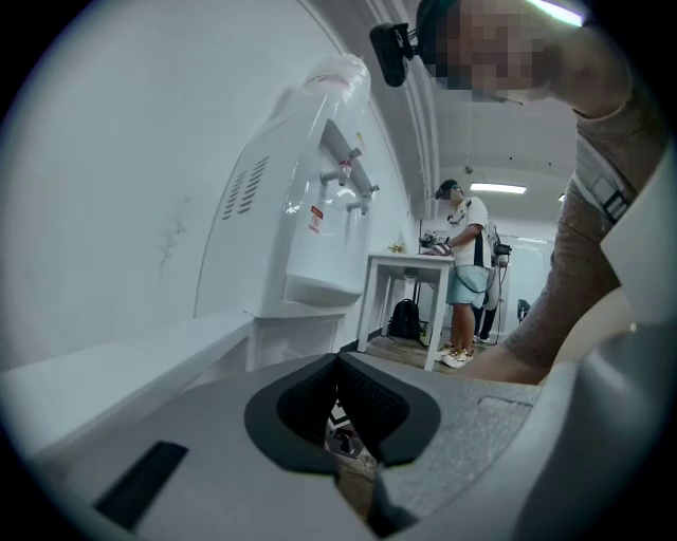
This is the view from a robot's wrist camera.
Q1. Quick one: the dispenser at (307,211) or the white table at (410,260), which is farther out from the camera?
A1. the white table

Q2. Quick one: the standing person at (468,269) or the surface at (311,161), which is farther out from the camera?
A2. the standing person at (468,269)

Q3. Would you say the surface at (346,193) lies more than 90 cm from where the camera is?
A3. nope

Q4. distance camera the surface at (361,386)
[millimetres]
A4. 71 mm

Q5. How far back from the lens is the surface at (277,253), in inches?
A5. 7.2 in

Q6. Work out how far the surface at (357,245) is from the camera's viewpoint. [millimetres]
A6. 419 mm

